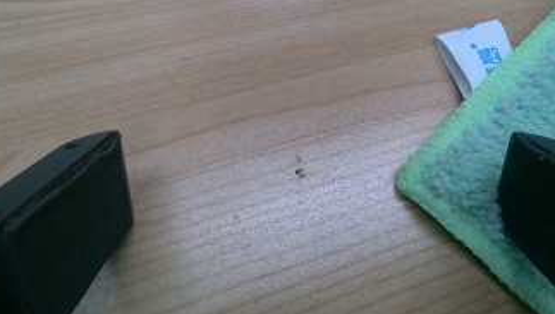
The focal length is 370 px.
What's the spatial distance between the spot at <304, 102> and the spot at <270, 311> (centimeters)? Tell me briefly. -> About 5.7cm apart.
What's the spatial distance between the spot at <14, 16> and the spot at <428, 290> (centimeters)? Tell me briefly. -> About 14.9cm apart.
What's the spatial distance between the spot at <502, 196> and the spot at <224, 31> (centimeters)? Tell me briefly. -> About 9.1cm apart.
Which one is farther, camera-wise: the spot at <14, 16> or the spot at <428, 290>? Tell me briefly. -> The spot at <14, 16>.
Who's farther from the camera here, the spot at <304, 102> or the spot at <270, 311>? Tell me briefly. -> The spot at <304, 102> is the more distant one.
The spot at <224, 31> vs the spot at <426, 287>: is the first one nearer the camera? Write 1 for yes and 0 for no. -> 0
